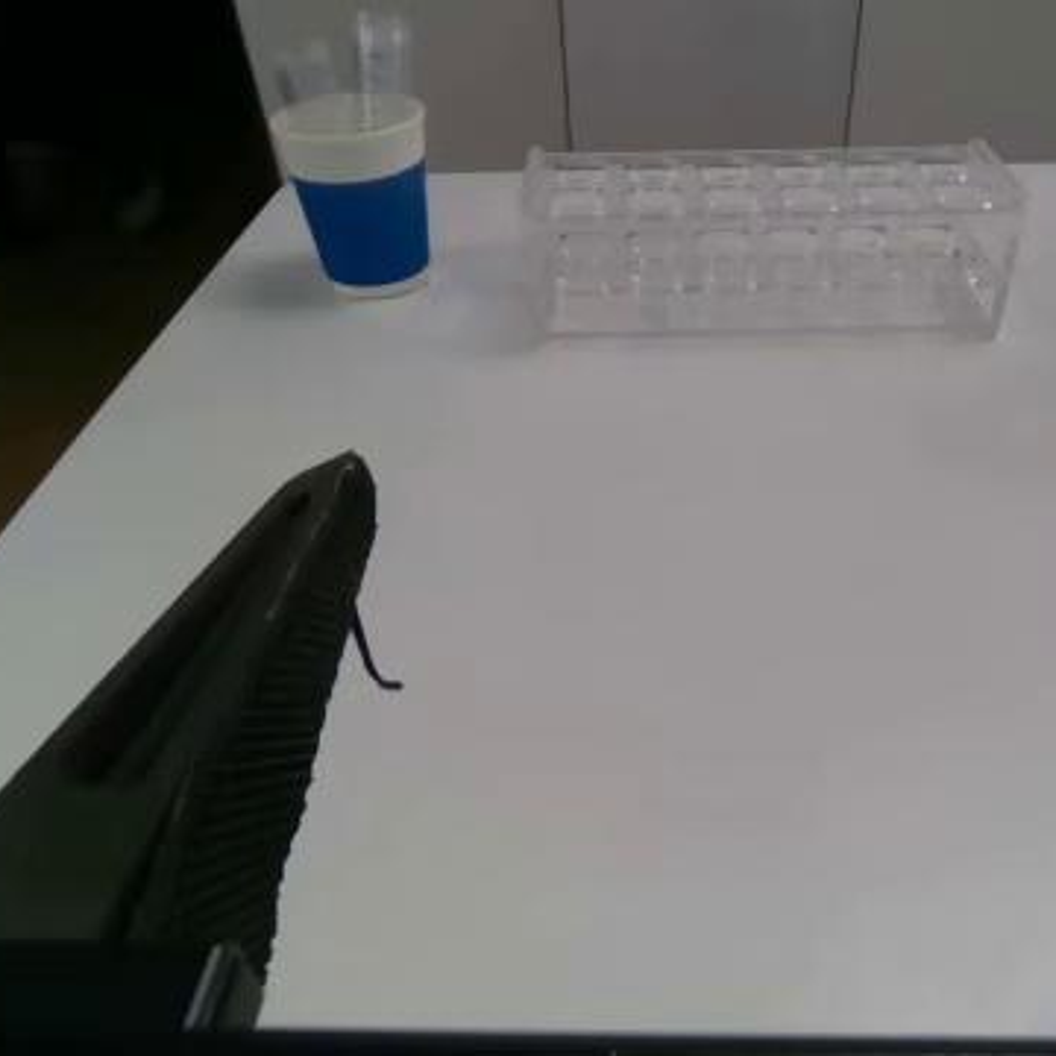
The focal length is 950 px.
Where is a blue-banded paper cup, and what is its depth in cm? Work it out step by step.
Pixel: (347, 136)
Endpoints: (346, 94), (354, 293)
Apparent size = √((354 − 346)² + (293 − 94)²) = 199 px
Physical size ≈ 10.1 cm
Depth = focal length × physical size ÷ apparent size = 950 × 10.1 ÷ 199 = 48.2 cm
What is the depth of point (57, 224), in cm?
245.4
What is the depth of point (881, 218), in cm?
45.1
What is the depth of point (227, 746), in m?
0.08
